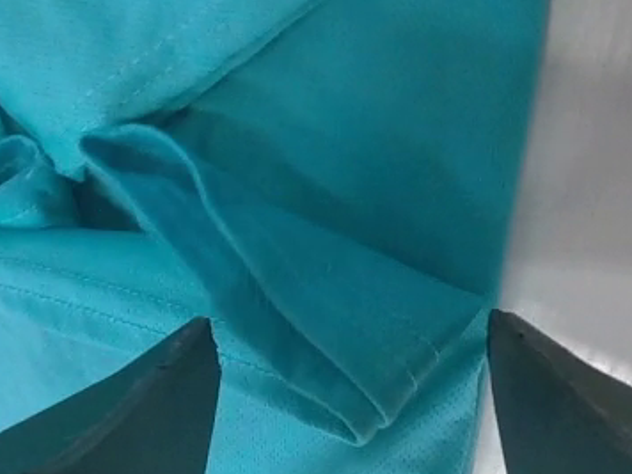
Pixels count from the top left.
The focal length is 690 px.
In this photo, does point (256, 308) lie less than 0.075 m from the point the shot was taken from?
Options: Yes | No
No

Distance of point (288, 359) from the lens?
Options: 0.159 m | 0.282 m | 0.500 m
0.159 m

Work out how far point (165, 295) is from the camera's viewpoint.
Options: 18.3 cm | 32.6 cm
18.3 cm

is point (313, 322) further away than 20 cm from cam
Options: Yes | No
No

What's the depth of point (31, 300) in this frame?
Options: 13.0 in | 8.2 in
8.2 in

